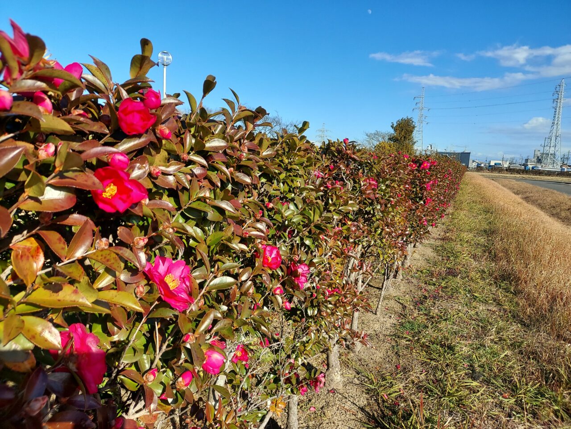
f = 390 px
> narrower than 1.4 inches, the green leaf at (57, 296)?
yes
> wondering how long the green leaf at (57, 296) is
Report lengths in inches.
2.2
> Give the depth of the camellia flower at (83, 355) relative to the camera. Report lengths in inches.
16.2
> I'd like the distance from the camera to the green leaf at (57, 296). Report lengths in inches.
14.7
